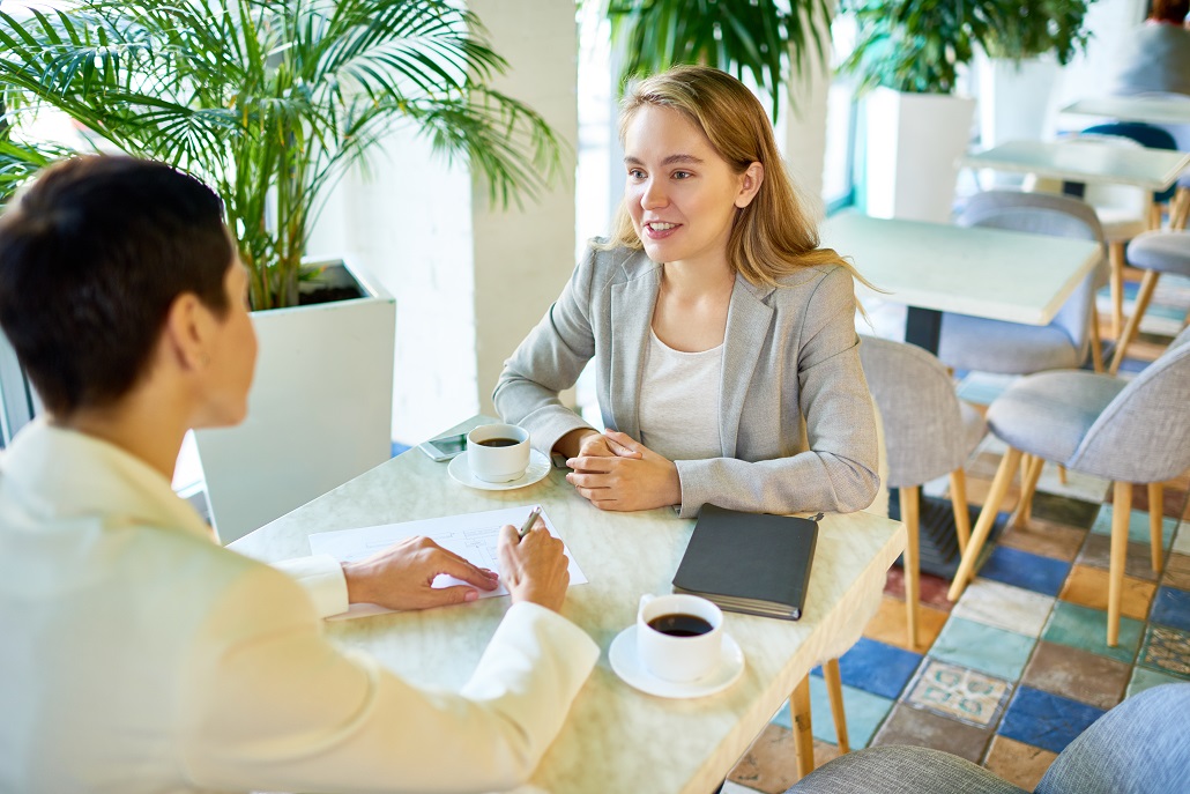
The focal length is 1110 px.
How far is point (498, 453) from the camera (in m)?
1.589
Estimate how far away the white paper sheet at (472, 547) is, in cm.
144.9
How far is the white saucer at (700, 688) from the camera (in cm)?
115.2
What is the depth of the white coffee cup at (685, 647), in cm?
113.6
